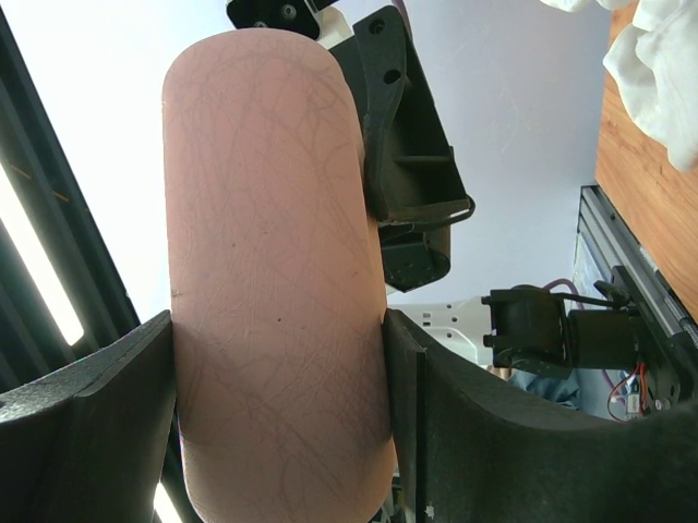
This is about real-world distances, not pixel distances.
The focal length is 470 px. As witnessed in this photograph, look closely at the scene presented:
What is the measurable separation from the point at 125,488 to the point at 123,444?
10mm

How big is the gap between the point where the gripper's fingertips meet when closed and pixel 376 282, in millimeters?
33

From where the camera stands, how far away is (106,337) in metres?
3.111

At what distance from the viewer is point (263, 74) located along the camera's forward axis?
12.6 cm

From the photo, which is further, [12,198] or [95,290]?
[95,290]

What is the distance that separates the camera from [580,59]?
662mm

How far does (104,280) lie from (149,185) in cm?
249.2

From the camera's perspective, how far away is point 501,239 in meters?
0.820

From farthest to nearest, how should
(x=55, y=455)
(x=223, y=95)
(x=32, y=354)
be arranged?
(x=32, y=354)
(x=223, y=95)
(x=55, y=455)

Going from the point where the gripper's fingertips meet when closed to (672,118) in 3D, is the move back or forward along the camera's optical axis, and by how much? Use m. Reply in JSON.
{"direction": "forward", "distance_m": 0.181}

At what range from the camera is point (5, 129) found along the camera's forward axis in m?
2.298

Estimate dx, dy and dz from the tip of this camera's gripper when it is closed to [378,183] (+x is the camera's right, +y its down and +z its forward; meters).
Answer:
(0.031, -0.044, 0.008)

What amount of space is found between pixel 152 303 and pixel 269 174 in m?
1.058

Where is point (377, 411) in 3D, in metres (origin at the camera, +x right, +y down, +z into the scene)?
(0.007, 0.040, 0.128)

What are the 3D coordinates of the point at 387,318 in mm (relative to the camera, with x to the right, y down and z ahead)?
(11, 17, 138)

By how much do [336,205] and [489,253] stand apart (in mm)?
747

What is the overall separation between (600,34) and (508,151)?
0.185 m

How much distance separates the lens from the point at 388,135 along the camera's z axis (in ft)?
0.592

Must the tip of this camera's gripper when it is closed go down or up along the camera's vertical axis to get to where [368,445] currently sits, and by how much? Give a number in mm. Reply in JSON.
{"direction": "down", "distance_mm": 30}

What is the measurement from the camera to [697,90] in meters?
0.299

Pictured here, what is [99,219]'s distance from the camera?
3.185ft

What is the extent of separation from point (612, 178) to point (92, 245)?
3.032 m

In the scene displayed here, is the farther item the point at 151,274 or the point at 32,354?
the point at 32,354

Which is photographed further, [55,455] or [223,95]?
[223,95]

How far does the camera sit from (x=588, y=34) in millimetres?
644

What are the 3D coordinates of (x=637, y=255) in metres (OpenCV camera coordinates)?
(0.317, -0.007, 0.549)

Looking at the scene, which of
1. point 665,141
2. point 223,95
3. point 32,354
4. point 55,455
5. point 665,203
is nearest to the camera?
point 55,455
